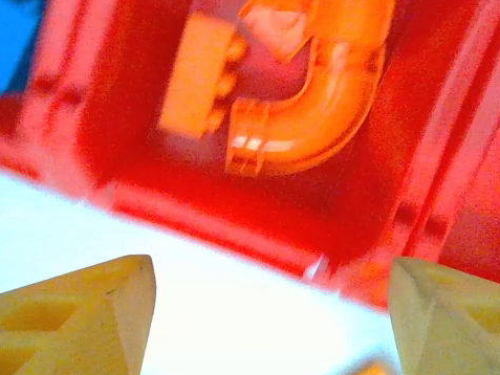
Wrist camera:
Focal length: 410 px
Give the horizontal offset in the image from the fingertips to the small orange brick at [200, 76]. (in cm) Left 3.0 cm
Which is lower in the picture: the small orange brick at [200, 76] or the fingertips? The fingertips
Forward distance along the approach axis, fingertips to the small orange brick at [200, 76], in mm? About 91 mm
